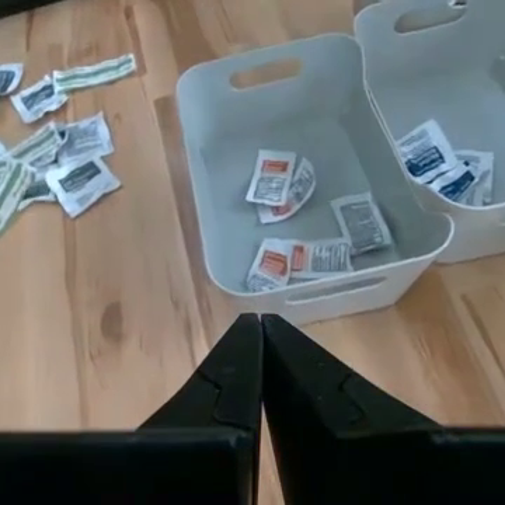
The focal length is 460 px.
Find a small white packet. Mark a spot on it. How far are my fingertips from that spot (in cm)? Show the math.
Where the fingertips would meet: at (265, 328), depth ≈ 10.9 cm
Small white packet: at (358, 215), depth ≈ 34.0 cm
Forward = object depth − fingertip depth = 34.0 − 10.9 = 23.1 cm
Right of the fingertips ≈ 9.2 cm
Down from the fingertips ≈ -4.5 cm
Straight-line distance = √(forward² + right² + down²) = √(23.1² + 9.2² + (-4.5)²) = 25.3 cm
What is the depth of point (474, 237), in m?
0.28
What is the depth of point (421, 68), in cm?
38.9
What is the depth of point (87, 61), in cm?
49.2
